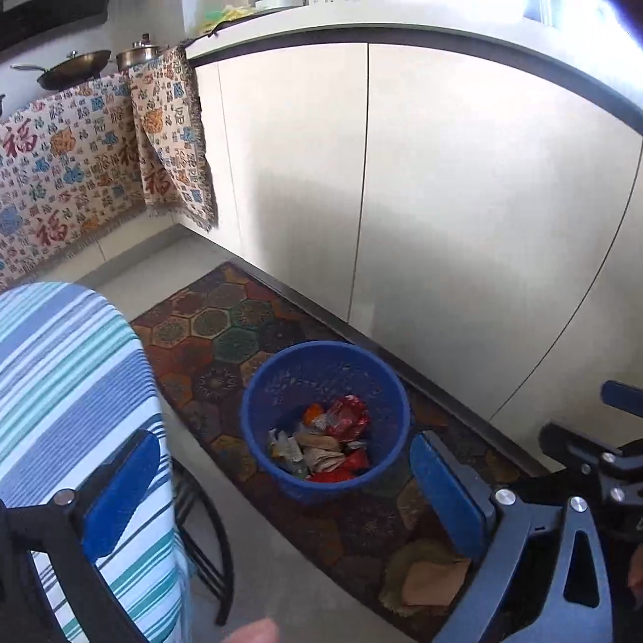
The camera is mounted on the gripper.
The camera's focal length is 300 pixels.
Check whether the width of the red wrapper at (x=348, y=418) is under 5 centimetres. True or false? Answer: false
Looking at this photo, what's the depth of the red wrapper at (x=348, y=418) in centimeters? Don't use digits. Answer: fifty-six centimetres
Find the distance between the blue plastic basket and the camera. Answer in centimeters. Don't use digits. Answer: fifty-four centimetres
